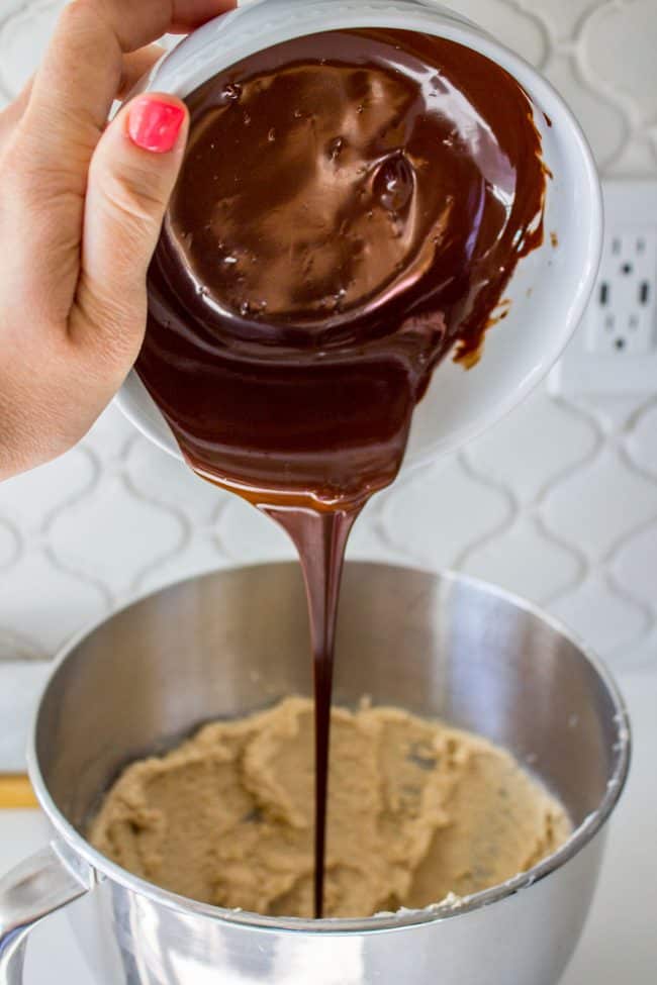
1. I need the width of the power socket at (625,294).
2.7 centimeters
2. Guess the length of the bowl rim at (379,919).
19.9 centimeters
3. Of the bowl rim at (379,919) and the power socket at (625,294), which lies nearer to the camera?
The bowl rim
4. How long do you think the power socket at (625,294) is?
6.1 centimeters
